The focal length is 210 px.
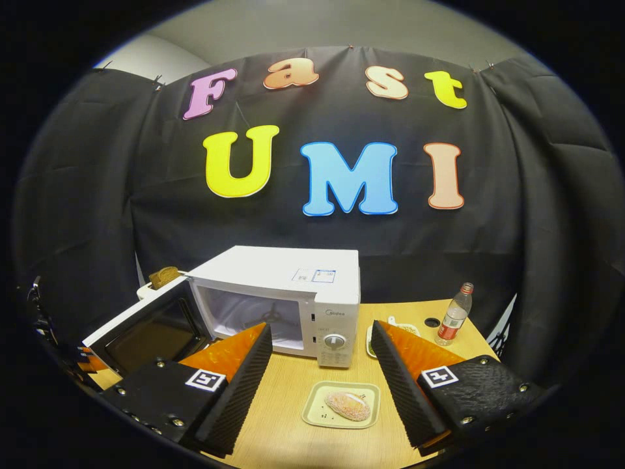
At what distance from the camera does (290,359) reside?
412mm

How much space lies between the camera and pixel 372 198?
2.102 ft

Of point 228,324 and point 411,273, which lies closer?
point 228,324

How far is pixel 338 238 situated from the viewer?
0.68m

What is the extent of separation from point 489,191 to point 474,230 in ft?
0.59

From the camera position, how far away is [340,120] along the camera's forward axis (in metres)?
0.62

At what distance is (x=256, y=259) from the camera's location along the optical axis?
0.54 m

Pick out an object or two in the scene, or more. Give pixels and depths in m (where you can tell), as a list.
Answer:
- small tray (318, 413)
- food (347, 405)
- bottle (454, 317): 0.366 m
- microwave (282, 286): 0.382 m

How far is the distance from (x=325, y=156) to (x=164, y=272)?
0.67m

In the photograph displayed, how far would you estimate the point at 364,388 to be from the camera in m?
0.31

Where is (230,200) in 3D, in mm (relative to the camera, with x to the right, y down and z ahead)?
(-297, -138, 702)

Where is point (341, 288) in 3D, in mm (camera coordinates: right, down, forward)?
(55, 116, 380)

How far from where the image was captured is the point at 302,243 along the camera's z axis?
27.47 inches

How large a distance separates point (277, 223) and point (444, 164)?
0.63 metres

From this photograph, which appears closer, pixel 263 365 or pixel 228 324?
pixel 263 365

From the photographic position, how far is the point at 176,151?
63.4 centimetres

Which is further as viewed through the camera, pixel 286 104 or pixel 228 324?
pixel 286 104

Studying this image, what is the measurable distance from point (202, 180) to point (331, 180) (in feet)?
1.51
